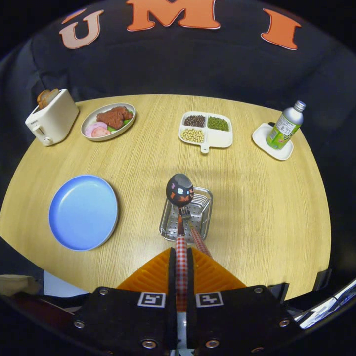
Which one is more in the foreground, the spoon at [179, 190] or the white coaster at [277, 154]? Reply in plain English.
The spoon, I think.
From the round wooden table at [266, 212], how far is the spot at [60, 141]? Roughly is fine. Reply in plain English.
That's roughly 694 mm.
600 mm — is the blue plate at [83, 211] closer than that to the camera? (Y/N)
Y
